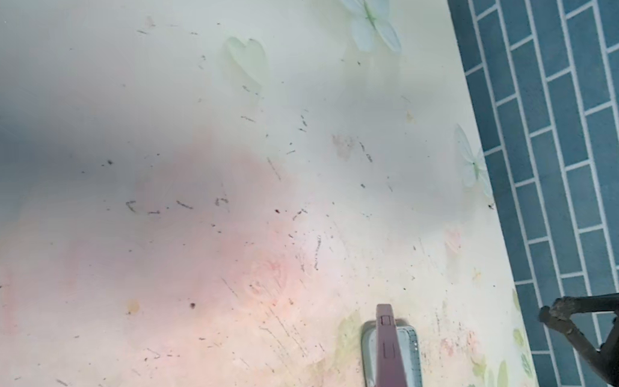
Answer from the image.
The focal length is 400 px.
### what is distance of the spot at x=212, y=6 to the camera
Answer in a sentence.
The estimated depth of the spot at x=212, y=6 from the camera is 34.4 cm.

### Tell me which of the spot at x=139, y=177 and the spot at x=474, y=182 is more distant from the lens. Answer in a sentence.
Seen from the camera, of the spot at x=139, y=177 and the spot at x=474, y=182 the further one is the spot at x=474, y=182.

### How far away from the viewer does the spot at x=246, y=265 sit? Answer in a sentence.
From where the picture was taken, the spot at x=246, y=265 is about 29.6 cm away.

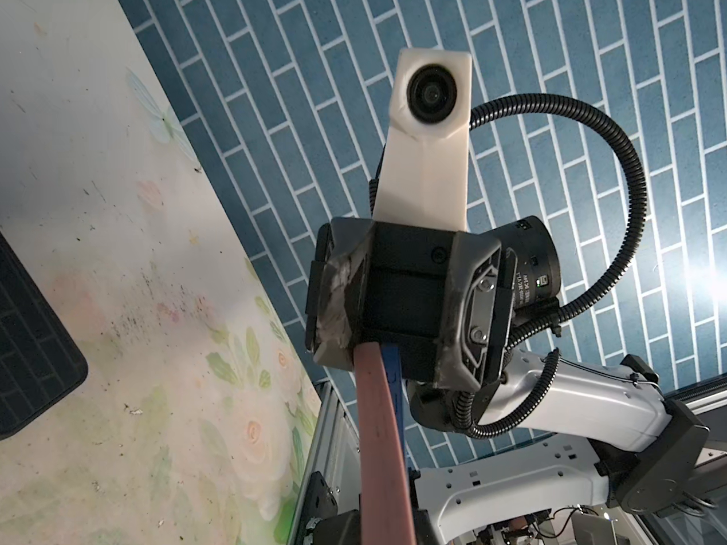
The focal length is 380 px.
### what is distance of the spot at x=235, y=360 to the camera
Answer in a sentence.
The estimated depth of the spot at x=235, y=360 from the camera is 45.9 cm.

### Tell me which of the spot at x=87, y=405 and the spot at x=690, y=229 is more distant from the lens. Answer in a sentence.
Seen from the camera, of the spot at x=87, y=405 and the spot at x=690, y=229 the further one is the spot at x=690, y=229.

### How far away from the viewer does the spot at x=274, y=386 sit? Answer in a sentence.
From where the picture was taken, the spot at x=274, y=386 is about 52.7 cm away.

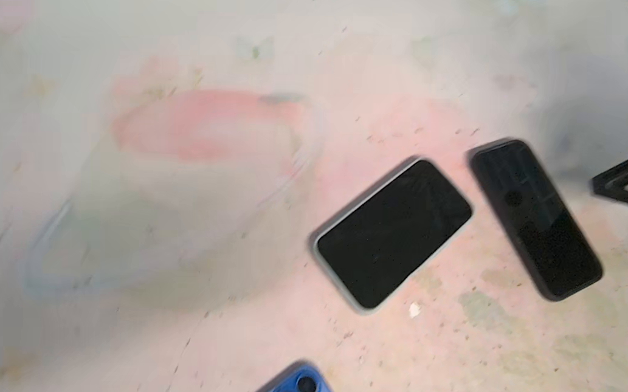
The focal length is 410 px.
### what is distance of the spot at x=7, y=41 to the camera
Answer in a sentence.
The estimated depth of the spot at x=7, y=41 from the camera is 38.8 cm.

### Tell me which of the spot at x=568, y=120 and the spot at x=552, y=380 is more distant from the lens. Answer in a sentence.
Seen from the camera, of the spot at x=568, y=120 and the spot at x=552, y=380 the further one is the spot at x=568, y=120.

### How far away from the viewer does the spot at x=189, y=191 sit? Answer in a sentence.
From where the picture was taken, the spot at x=189, y=191 is about 35.1 cm away.

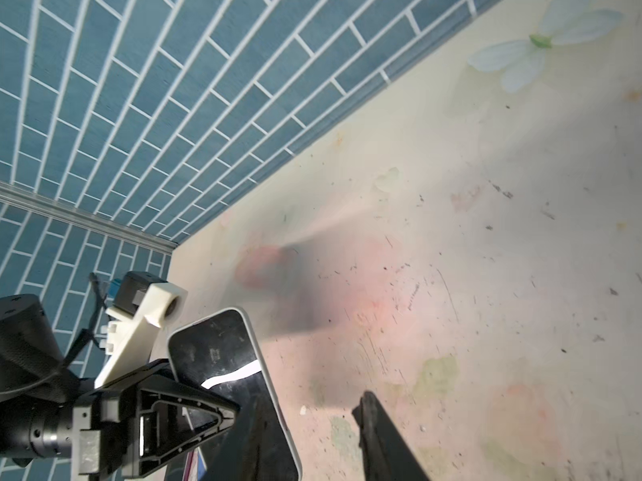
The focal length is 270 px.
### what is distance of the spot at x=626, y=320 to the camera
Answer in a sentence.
The estimated depth of the spot at x=626, y=320 from the camera is 18.9 cm.

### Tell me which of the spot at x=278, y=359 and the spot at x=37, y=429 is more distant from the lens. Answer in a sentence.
Seen from the camera, of the spot at x=278, y=359 and the spot at x=37, y=429 the further one is the spot at x=278, y=359.

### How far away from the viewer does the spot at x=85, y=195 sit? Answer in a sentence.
From where the picture was taken, the spot at x=85, y=195 is about 65.3 cm away.

